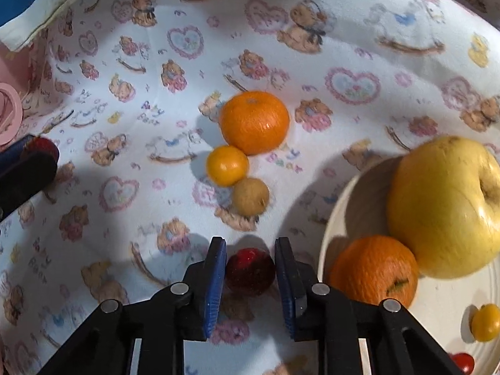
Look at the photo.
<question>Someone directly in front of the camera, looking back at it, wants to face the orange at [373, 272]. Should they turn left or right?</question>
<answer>Left.</answer>
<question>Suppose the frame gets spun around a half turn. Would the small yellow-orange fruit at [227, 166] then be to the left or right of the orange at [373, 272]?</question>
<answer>Right.</answer>
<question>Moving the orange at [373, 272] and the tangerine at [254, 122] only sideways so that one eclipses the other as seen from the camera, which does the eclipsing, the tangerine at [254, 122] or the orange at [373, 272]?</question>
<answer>The orange.</answer>
